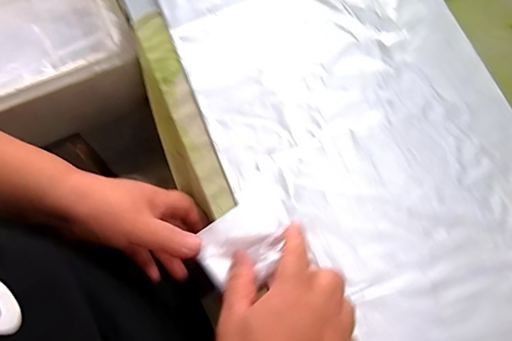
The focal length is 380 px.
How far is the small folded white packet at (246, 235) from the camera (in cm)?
34.8
